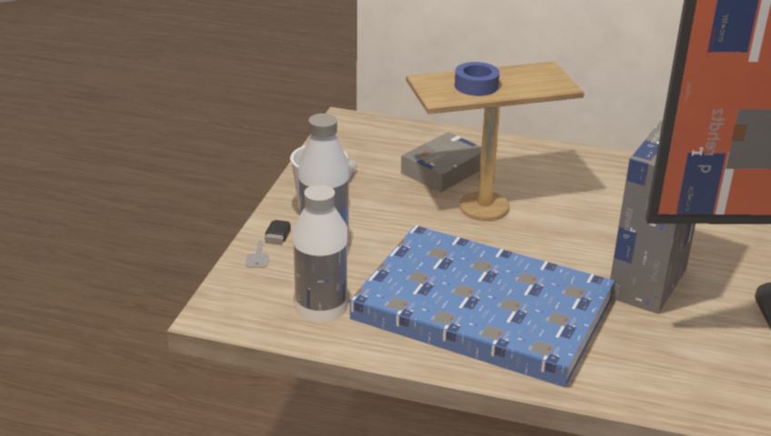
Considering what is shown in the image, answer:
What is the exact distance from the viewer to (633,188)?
1.09 meters

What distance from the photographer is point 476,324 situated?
1083 millimetres

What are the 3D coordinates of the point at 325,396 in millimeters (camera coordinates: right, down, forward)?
(-111, 333, 2019)

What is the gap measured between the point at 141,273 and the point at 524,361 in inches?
56.97

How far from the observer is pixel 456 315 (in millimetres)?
1095

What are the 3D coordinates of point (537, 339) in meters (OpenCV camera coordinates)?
(0.150, 0.119, 1.065)

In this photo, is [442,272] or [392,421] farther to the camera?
[392,421]

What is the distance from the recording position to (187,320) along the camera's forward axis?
1.12 meters

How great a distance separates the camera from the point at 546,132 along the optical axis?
1656mm

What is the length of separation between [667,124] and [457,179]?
1.379ft

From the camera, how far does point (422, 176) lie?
135.9 cm

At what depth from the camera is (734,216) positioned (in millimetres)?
1031

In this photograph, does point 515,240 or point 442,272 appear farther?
point 515,240

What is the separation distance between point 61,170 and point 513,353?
1915 millimetres

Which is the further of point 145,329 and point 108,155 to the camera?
point 108,155

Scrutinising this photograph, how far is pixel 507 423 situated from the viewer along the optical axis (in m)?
1.97

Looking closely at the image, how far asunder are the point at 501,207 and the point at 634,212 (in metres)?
0.23
